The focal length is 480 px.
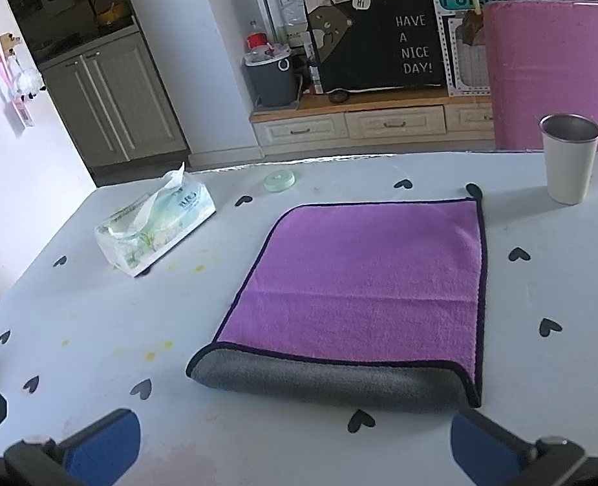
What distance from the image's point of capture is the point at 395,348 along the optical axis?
0.472 meters

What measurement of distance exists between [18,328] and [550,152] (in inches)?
32.63

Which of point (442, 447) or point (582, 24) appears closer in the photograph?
point (442, 447)

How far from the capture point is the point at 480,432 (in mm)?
106

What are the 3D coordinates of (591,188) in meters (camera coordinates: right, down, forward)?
(0.417, -0.088, 0.595)

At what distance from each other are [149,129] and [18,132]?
5.026 ft

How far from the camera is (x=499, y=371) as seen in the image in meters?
0.420

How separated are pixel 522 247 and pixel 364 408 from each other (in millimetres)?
283

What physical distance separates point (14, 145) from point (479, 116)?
192.9 centimetres

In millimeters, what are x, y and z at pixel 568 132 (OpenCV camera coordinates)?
(360, -157, 565)

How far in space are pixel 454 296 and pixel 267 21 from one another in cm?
244.9

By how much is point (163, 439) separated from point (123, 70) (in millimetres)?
2512

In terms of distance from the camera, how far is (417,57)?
6.917ft

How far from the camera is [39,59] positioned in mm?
2716

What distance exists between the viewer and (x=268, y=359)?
19.39 inches

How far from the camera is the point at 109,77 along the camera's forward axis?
2.541 m

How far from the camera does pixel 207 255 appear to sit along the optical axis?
2.270 ft

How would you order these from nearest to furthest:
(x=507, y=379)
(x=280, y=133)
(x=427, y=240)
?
(x=507, y=379) → (x=427, y=240) → (x=280, y=133)

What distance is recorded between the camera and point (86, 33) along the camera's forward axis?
2612 millimetres

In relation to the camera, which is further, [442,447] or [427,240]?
[427,240]

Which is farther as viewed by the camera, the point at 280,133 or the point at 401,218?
the point at 280,133

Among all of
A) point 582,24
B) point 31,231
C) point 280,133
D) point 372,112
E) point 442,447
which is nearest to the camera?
point 442,447

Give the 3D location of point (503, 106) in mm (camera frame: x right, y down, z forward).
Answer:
(835, -578, 1803)
